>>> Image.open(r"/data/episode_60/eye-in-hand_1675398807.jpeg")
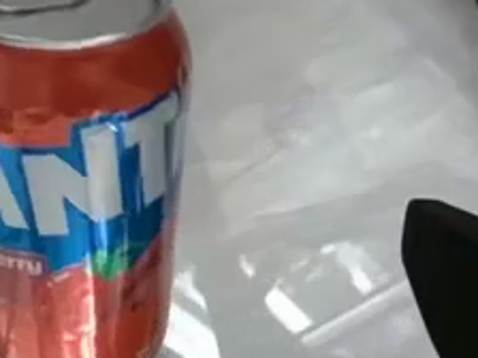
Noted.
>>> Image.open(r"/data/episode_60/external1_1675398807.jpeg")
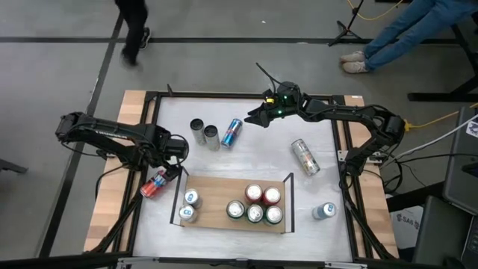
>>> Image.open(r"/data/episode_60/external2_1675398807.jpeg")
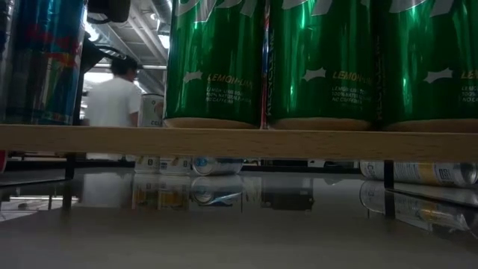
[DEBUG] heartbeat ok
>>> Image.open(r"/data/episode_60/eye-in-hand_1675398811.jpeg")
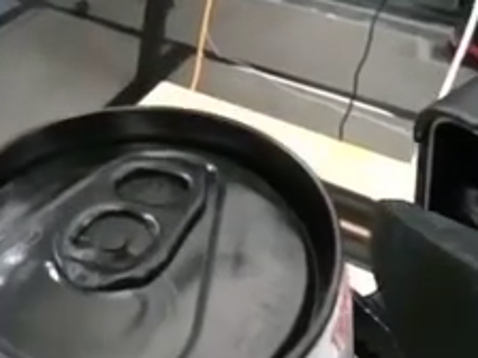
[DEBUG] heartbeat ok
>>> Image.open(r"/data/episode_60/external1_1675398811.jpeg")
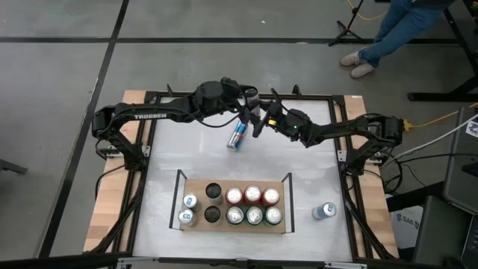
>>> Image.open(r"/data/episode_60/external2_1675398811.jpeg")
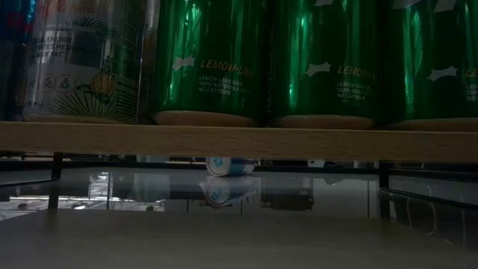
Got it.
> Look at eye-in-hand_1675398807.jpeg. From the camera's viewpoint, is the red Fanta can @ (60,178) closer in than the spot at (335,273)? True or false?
true
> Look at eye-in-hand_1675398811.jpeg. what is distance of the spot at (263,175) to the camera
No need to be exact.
approximately 0.11 m
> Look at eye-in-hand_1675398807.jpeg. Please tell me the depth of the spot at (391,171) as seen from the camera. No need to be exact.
approximately 0.24 m
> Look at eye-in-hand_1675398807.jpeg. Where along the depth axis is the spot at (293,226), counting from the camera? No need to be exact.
approximately 0.25 m
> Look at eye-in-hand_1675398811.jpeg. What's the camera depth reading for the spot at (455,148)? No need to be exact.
approximately 0.22 m
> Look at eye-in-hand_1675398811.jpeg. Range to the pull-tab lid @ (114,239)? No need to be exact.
approximately 0.10 m
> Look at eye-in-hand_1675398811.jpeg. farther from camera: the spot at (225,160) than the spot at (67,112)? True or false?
false
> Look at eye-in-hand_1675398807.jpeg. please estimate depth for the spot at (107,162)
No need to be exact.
approximately 0.14 m
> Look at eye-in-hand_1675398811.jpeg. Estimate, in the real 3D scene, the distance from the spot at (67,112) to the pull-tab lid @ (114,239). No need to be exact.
approximately 2.29 m
